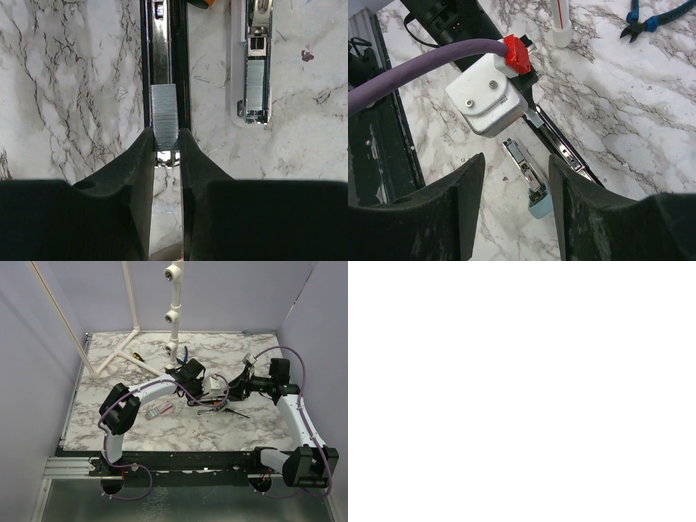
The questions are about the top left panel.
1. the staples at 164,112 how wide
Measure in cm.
1.3 cm.
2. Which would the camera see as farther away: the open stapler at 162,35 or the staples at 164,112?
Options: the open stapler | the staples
the open stapler
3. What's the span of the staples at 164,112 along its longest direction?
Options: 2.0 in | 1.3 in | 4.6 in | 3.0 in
1.3 in
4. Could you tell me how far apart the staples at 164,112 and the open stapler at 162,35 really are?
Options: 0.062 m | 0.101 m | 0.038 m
0.062 m
